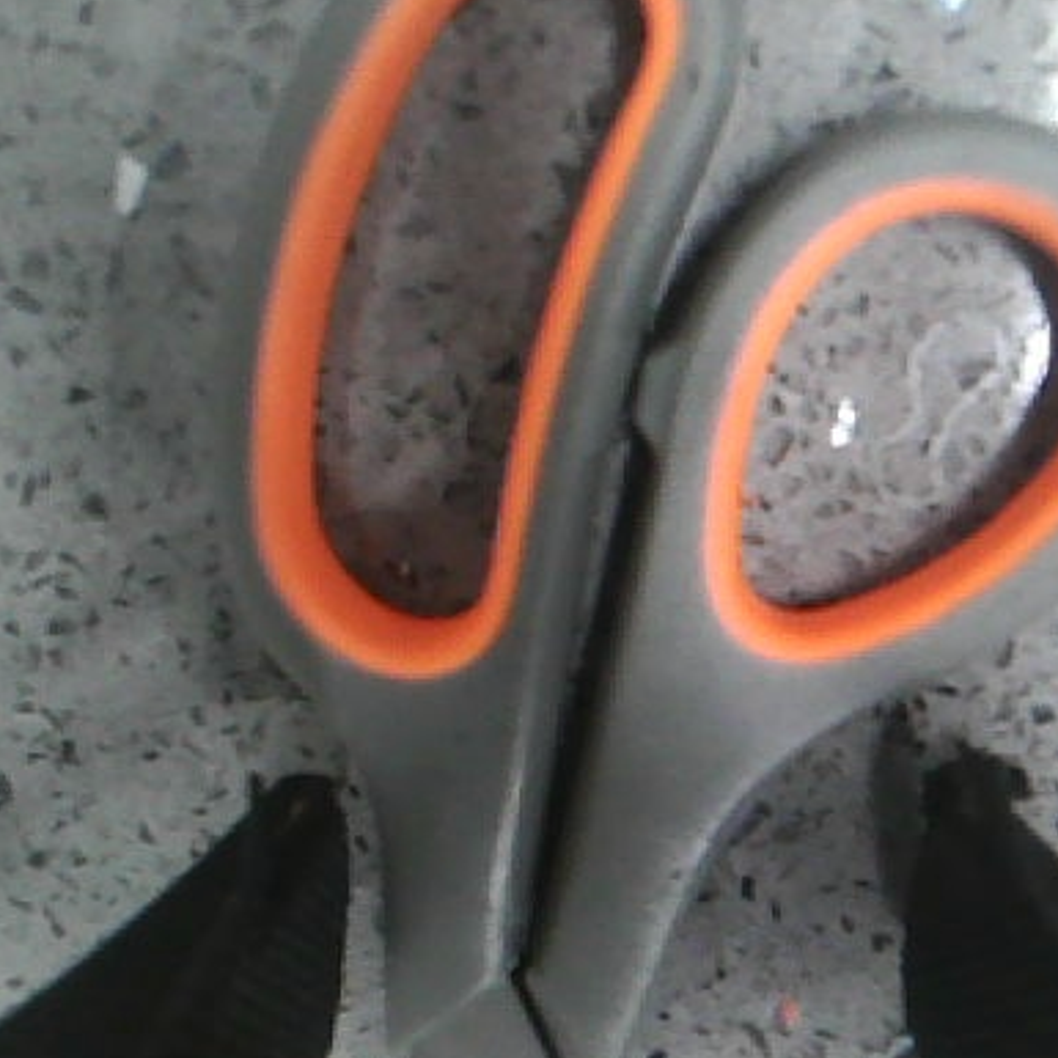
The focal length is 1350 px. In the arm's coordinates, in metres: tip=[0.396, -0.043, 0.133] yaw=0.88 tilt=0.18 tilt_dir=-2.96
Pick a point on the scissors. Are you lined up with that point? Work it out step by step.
Scissors: at (561, 740)
Where the gripper would land: (640, 831)
Offset right in the picture ≈ -0.009 m
Offset up in the picture ≈ 0.007 m
Picture right, in the arm's axes = (cos(yaw), sin(yaw)) = (cos(0.88), sin(0.88)) = (0.637, 0.771)
Picture up, in the arm's axes = (-sin(yaw), cos(yaw)) = (-0.771, 0.637)
Move = offset right × picture right + offset up × picture up = -0.009 × (0.637, 0.771) + 0.007 × (-0.771, 0.637) = (-0.011, -0.002) m
Goal = tip + move = (0.396, -0.043) + (-0.011, -0.002) = (0.385, -0.045) m
Distance to move = √((-0.011)² + (-0.002)²) = 0.011 m
Lined up (within 0.02 m)? 0.011 < 0.02, so yes
